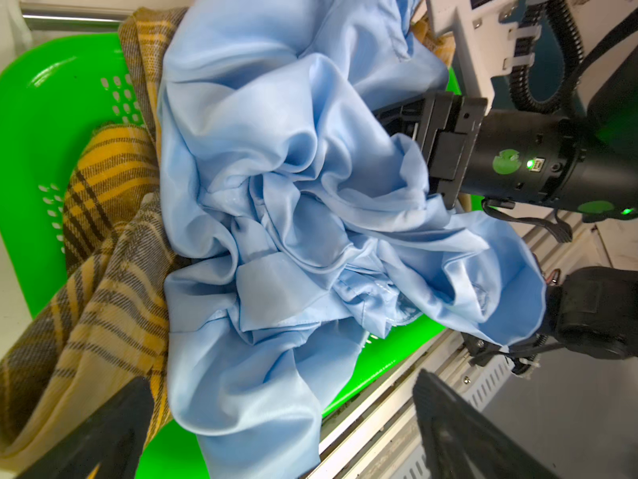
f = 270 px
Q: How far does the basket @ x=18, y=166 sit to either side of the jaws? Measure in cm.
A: Best guess: 14.8 cm left.
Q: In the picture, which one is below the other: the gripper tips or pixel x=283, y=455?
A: In the picture, pixel x=283, y=455 is below the gripper tips.
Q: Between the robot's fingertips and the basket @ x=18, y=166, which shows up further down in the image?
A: In the image, the robot's fingertips appear further down.
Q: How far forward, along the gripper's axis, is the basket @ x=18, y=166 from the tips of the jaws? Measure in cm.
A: 8.7 cm from the fingertips.
